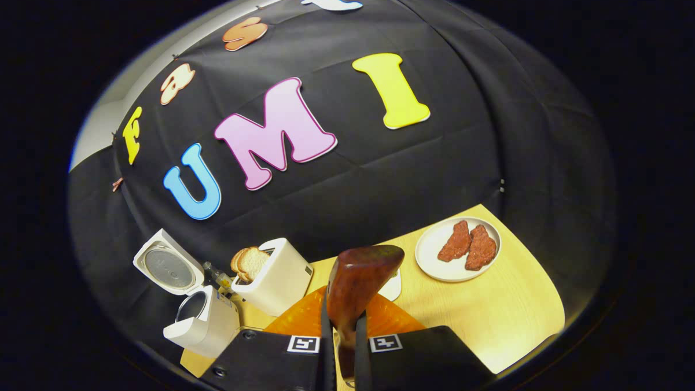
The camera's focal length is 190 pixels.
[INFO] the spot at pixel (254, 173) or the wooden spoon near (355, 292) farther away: spot at pixel (254, 173)
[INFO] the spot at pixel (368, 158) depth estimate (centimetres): 54.0
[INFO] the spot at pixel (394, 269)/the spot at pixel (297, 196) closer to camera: spot at pixel (394, 269)
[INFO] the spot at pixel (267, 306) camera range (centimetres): 34.3
